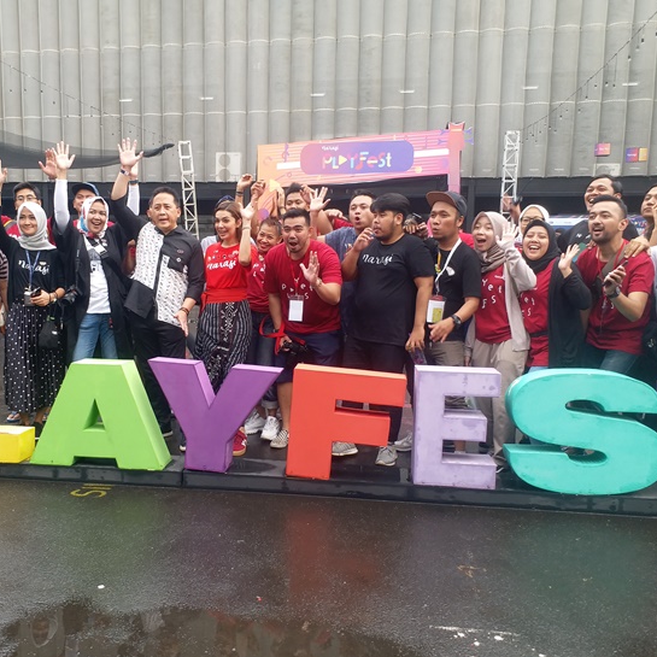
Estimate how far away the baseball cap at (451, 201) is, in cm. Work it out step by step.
Endpoints: (426, 194), (467, 207)
Actual span: about 27.1 cm
Apparent span = sqrt((467 - 426)^2 + (207 - 194)^2) = 43 px
Focal length: about 690 px
Depth = focal length * actual span / apparent span = 690 * 27.1 / 43 = 434.9 cm
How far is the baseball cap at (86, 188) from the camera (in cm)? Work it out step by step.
Endpoints: (72, 191), (99, 192)
Actual span: about 19.7 cm
Apparent span = sqrt((99 - 72)^2 + (192 - 191)^2) = 27 px
Depth = focal length * actual span / apparent span = 690 * 19.7 / 27 = 503.4 cm
